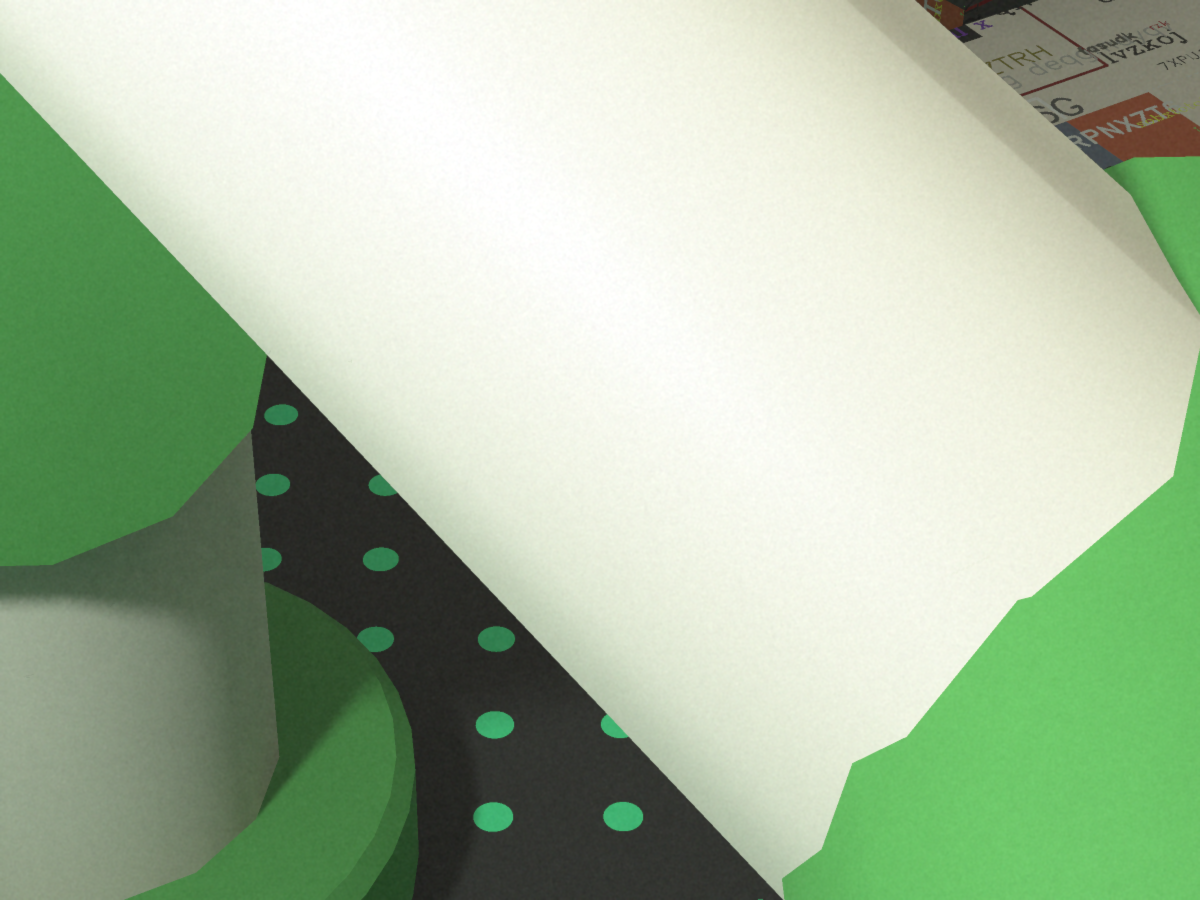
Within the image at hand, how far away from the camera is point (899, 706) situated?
262 millimetres

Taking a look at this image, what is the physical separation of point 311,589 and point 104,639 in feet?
0.564

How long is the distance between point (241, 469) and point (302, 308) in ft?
0.743

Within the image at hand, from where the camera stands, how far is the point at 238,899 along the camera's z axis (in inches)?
21.57

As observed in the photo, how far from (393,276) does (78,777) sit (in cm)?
26.3

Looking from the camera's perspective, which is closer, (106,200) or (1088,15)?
(106,200)

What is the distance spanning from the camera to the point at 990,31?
87.5 cm

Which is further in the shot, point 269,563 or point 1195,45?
point 1195,45

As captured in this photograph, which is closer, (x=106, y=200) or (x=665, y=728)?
(x=665, y=728)

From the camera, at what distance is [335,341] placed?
0.967 feet

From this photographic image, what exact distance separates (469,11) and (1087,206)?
6.9cm

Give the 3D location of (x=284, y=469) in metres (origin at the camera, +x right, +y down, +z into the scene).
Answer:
(-0.084, 0.005, 0.711)

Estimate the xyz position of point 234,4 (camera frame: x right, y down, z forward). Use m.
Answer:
(-0.040, -0.049, 0.291)

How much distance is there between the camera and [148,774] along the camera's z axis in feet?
1.739

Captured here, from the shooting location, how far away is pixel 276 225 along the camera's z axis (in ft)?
0.968

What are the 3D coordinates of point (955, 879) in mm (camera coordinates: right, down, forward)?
(33, 39, 244)

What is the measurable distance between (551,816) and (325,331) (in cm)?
33.5

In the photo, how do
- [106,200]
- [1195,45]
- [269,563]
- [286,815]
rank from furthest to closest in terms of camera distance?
1. [1195,45]
2. [269,563]
3. [286,815]
4. [106,200]

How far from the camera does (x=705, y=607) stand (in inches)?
10.75

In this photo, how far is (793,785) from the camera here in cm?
27.3

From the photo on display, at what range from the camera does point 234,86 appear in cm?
29.2

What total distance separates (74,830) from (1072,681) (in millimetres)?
326

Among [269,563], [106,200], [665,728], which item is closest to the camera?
[665,728]
